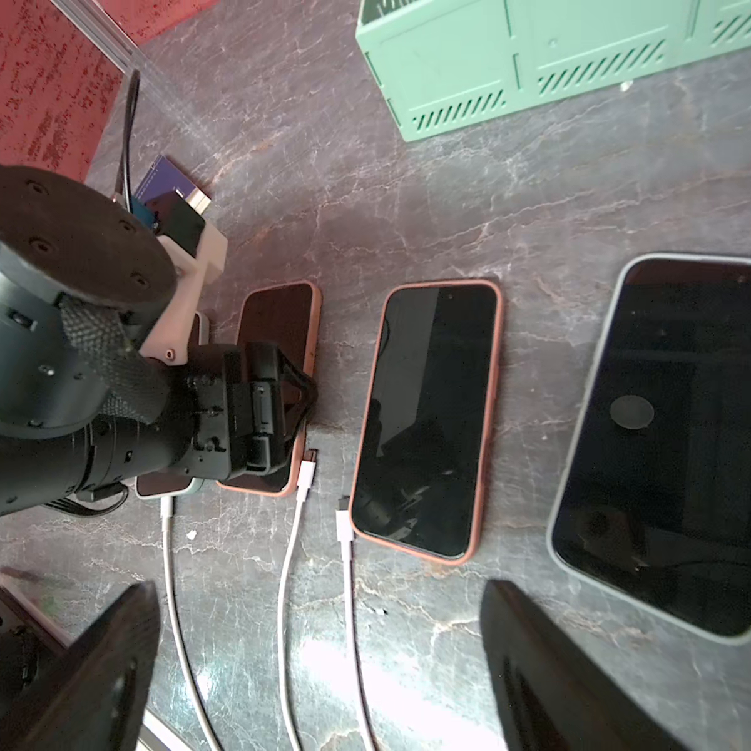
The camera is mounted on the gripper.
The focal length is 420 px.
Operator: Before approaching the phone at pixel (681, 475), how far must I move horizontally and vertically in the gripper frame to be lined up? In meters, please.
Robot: right 0.158 m, then down 0.032 m
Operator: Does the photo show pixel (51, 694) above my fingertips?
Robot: no
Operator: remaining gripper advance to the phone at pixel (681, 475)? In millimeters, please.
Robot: 82 mm
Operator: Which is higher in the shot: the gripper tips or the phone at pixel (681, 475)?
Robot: the phone at pixel (681, 475)
